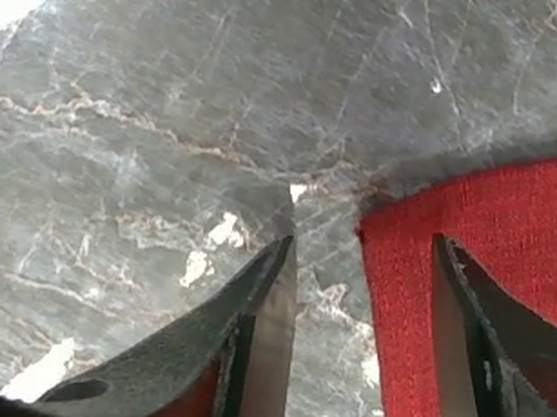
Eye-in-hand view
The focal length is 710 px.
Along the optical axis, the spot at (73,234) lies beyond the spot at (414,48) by 2.3 cm.
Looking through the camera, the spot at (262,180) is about 14.8 cm away.
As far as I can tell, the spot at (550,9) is 12.8 cm from the camera.
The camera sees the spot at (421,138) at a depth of 14.3 cm.
